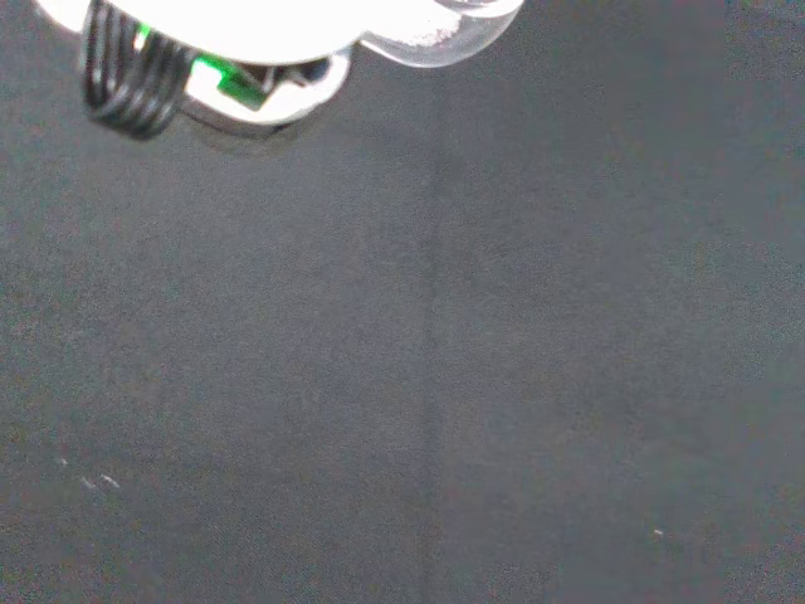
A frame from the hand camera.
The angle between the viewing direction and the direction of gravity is 37°.
